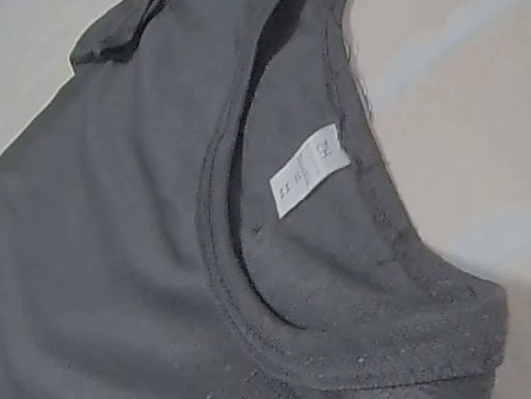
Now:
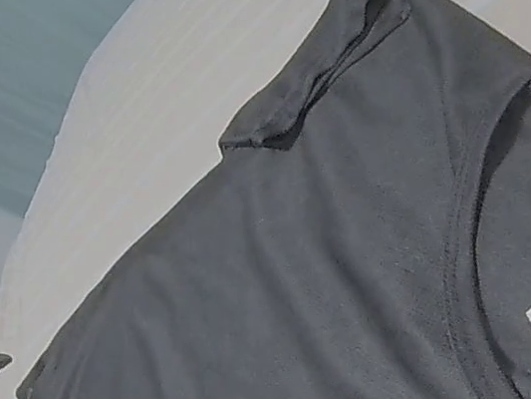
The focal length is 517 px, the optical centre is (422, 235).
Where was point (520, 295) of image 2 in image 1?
[268, 165]
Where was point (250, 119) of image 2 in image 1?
[96, 34]
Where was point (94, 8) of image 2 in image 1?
out of view
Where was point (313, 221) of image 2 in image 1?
[126, 121]
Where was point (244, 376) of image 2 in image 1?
[55, 267]
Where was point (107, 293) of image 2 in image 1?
out of view
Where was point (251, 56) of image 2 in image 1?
out of view
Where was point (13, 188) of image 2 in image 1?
out of view
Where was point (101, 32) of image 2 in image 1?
out of view
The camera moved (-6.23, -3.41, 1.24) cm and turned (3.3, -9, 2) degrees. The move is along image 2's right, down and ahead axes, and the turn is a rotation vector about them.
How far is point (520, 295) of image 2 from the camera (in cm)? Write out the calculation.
Same point in image 1: (268, 165)
Lens distortion: small
Without the rotation = (268, 165) rotated by (-3.3, 9, -2) degrees = (352, 201)
Disparity in x = 352 - 520 = -168 px
Pixels from centre = 352 - 422 = -70 px
Depth = (focal length × move right - pixels from centre × move ahead) / disparity = (517 × (-6.23) - (-70) × 1.24) / (-168) = (-3220.91 - (-86.8)) / (-168) = -3134.11 / (-168) = 18.7 cm
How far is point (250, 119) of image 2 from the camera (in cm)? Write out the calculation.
Same point in image 1: (96, 34)
Lens distortion: too large to triangulate
Depth ≈ 34.4 cm
